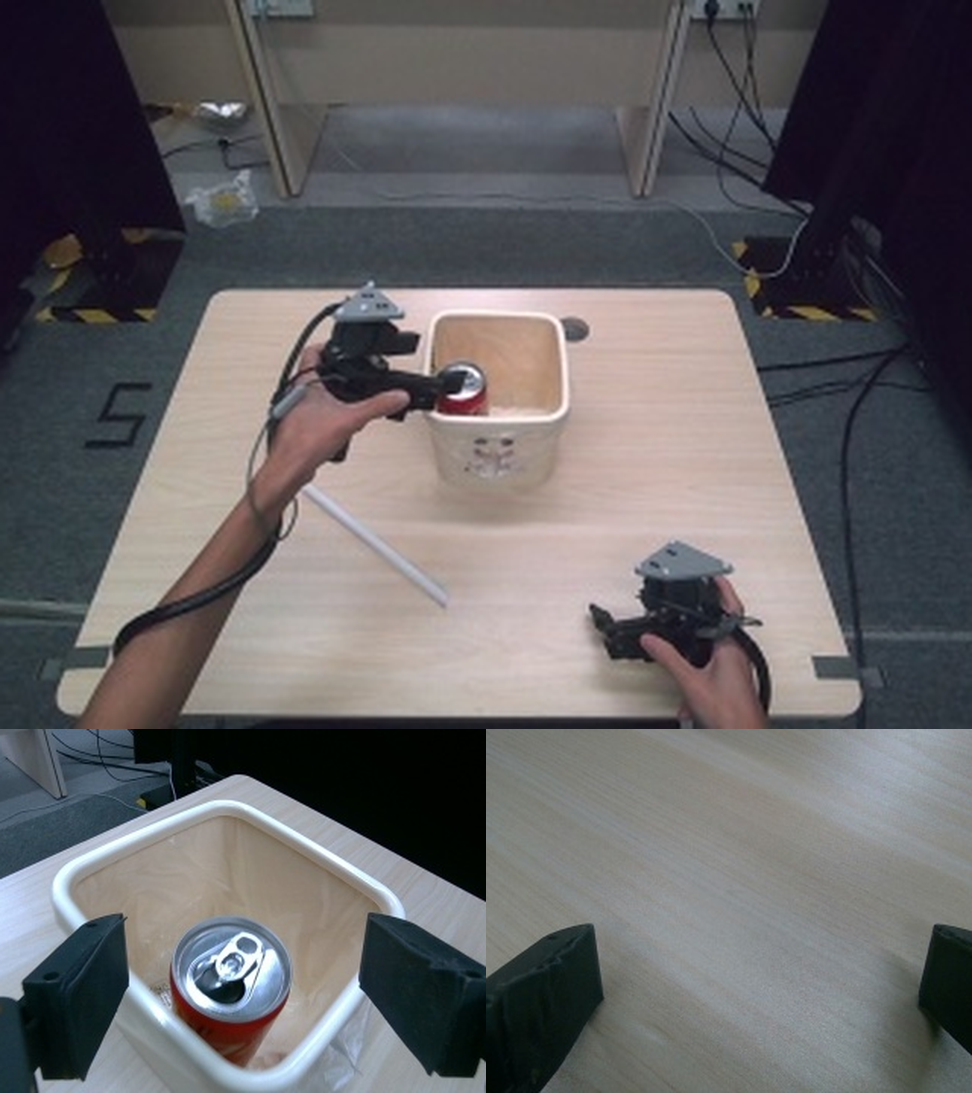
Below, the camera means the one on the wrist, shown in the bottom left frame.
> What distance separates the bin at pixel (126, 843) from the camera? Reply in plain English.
Approximately 195 mm.
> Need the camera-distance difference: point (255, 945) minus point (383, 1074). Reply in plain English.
Just about -131 mm.
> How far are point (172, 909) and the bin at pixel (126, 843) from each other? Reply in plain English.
Somewhere around 86 mm.
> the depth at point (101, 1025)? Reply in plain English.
Roughly 75 mm from the viewpoint.
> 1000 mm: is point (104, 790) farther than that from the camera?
Yes
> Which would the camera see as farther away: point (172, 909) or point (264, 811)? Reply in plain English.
Point (264, 811) is the farther one.
